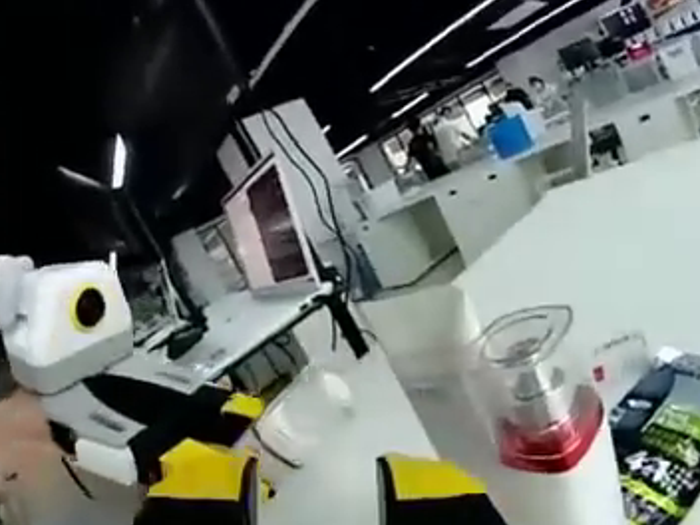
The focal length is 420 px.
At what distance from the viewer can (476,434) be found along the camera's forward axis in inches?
6.28

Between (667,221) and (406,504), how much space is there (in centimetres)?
62.4

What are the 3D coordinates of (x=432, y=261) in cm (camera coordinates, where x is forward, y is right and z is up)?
(399.8, 79.6, 1.1)

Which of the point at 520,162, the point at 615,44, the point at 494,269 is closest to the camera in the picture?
the point at 494,269

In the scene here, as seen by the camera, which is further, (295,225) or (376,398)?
(295,225)

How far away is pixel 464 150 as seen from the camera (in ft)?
14.16

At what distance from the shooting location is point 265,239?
78.2 cm

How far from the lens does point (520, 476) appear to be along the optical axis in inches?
5.16

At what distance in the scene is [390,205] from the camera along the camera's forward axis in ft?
12.46

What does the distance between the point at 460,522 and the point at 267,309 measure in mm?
712

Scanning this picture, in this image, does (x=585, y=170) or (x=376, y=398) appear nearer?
(x=376, y=398)

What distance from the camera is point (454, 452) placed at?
0.17 metres

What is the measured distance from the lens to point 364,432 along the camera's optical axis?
17.51 inches

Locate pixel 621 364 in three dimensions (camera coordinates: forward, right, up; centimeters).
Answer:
(28.7, 22.6, -8.3)

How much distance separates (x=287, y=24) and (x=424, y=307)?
3.82 metres

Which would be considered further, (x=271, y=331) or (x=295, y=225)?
(x=295, y=225)

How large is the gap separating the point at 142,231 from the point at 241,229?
98.8cm

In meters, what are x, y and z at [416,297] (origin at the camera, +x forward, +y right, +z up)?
(0.163, 0.026, -0.014)

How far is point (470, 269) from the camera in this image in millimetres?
827

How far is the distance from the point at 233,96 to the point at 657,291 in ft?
1.84

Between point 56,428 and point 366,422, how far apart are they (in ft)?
1.17

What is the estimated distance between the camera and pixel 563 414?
126 mm

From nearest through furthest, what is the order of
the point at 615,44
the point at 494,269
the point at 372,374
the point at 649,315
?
the point at 649,315
the point at 372,374
the point at 494,269
the point at 615,44
